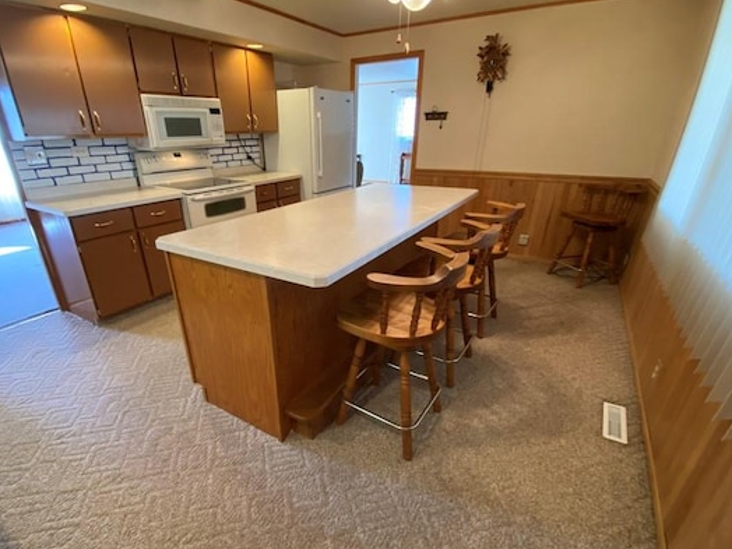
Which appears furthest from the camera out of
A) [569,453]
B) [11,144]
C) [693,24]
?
[693,24]

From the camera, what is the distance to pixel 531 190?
4.19m

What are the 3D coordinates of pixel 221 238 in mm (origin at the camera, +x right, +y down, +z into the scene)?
(-656, -159, 1633)

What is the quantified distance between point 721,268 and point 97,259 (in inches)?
135

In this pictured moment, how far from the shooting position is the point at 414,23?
421 centimetres

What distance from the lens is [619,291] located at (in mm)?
3532

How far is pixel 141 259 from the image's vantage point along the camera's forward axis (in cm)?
286

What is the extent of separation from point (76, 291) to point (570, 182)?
4588 mm

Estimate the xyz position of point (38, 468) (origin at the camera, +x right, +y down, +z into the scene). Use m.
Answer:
(-1.45, 0.86, 1.47)

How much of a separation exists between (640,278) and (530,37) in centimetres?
251

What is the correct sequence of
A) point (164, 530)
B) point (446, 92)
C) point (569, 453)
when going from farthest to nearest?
point (446, 92)
point (569, 453)
point (164, 530)

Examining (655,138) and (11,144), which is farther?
(655,138)

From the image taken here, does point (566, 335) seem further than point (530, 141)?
No

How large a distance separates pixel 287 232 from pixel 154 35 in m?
2.52

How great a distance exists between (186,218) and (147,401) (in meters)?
1.74

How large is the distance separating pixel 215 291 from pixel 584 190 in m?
3.78

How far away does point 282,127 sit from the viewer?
4.34m

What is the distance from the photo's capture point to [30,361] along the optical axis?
7.29 feet

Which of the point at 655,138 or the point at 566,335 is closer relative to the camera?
the point at 566,335

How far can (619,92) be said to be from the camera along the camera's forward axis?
3706mm

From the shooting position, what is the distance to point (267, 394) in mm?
1631

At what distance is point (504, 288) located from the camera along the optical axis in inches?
139

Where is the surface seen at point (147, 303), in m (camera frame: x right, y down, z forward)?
(-1.92, 0.26, 3.08)
